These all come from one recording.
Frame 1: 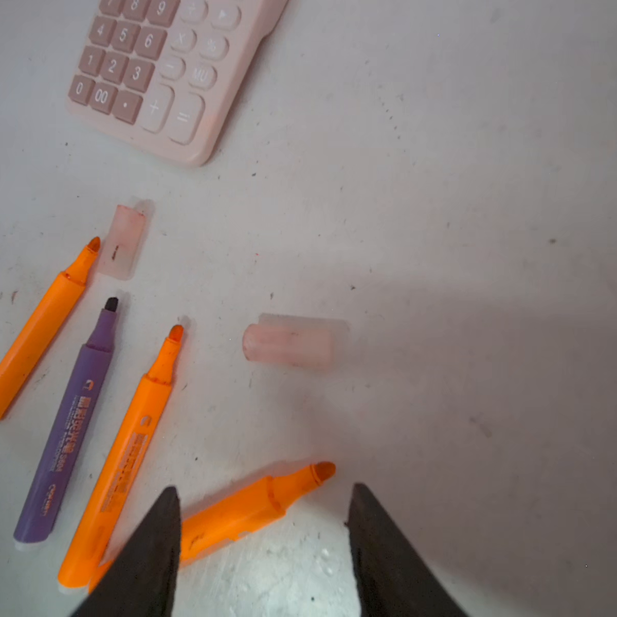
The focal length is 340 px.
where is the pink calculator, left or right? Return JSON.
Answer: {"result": "left"}
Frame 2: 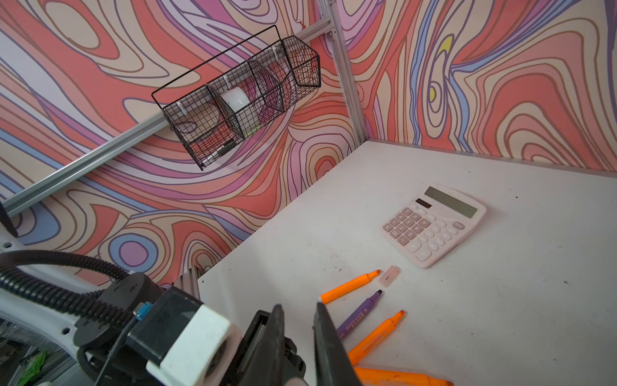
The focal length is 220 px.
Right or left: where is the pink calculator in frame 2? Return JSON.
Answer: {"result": "right"}
